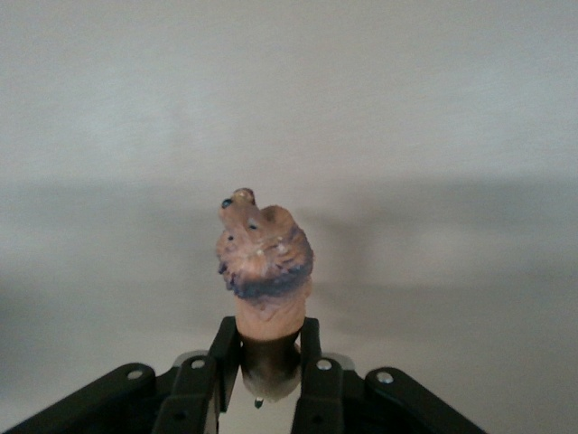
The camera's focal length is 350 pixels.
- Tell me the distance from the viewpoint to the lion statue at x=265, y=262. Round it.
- 11 centimetres.
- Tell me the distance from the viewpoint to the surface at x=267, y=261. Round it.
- 11 centimetres.
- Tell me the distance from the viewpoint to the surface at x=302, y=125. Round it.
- 22 centimetres.
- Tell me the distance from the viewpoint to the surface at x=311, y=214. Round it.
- 23 centimetres.
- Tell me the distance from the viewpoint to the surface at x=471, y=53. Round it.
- 21 centimetres.
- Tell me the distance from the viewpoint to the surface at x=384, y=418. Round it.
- 10 centimetres.
